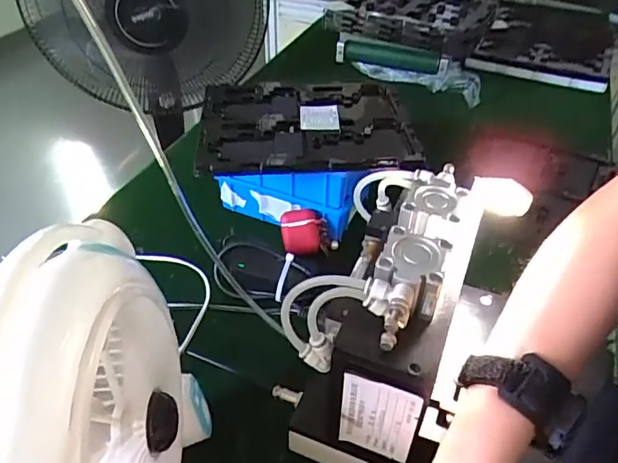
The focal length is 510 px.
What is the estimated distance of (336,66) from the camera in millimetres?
1420

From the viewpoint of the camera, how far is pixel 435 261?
13.51 inches

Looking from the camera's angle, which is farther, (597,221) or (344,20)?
(344,20)

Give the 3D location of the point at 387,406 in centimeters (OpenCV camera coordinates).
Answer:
(5.5, 12.3, 35.6)

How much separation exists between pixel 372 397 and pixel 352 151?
0.457m

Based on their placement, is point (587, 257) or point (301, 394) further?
point (301, 394)

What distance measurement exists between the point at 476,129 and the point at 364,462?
0.771 m

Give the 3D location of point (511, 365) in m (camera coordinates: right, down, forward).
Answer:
(0.127, 0.084, 0.320)

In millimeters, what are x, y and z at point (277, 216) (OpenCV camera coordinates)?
(-46, -21, 740)

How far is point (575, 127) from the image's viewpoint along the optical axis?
122.5 centimetres

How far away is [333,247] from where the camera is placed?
0.705 meters

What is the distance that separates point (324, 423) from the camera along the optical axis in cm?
44.1

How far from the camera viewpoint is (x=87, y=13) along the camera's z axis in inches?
11.33

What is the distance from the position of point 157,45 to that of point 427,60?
758 millimetres

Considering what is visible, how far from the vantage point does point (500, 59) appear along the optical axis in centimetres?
149.4

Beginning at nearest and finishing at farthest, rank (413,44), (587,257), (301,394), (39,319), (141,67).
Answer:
(39,319) < (587,257) < (301,394) < (141,67) < (413,44)

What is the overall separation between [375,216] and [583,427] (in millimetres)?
222

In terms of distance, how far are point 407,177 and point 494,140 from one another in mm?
717

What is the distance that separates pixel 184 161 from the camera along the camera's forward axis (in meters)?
0.929

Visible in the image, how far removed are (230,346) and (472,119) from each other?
2.215ft

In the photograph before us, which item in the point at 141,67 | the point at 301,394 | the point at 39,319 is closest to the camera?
the point at 39,319

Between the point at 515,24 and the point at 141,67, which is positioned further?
the point at 515,24

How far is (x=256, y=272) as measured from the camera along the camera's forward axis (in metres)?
0.618
